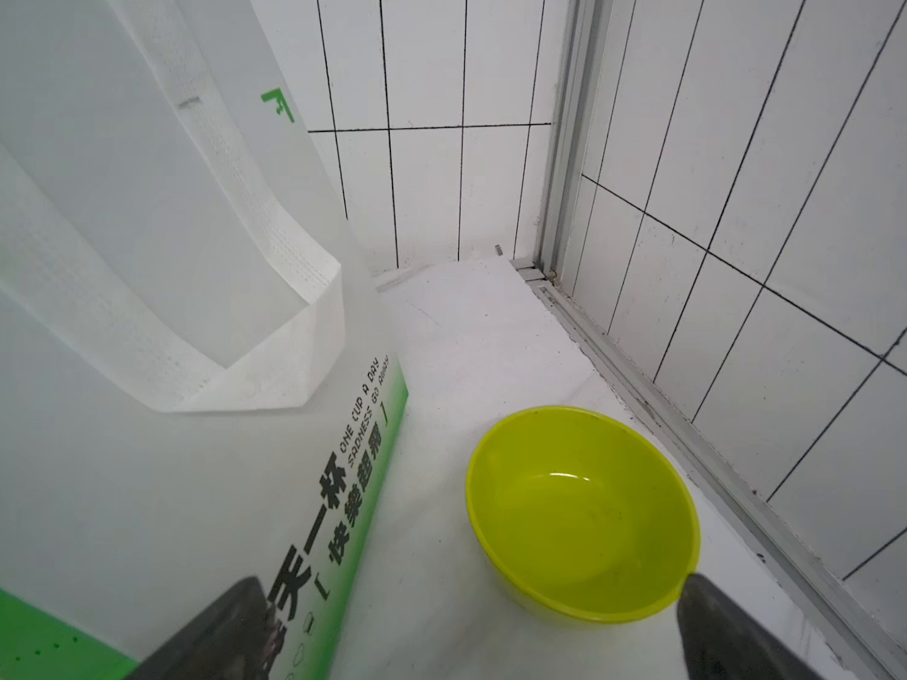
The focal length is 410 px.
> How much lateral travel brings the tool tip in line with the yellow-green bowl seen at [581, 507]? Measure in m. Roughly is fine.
It comes to 0.07 metres right.
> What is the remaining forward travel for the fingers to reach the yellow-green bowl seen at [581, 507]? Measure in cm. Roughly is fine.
Estimated 12 centimetres.
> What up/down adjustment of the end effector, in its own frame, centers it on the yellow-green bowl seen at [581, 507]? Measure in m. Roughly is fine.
It's 0.09 metres down in the gripper's frame.
